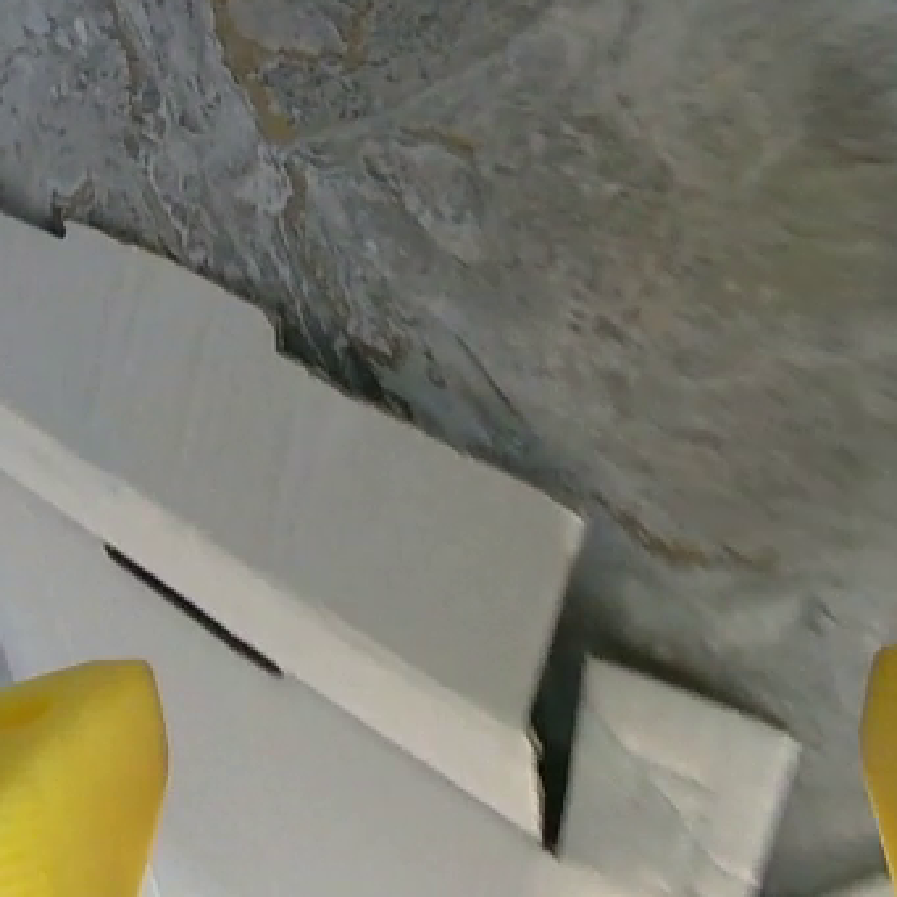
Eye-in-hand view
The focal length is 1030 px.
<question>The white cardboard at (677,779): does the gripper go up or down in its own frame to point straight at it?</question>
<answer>You'd move down.</answer>
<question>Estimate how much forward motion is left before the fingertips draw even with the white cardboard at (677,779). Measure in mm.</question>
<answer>17 mm more.</answer>
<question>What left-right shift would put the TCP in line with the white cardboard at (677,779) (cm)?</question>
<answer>About 2.0 cm to the right.</answer>
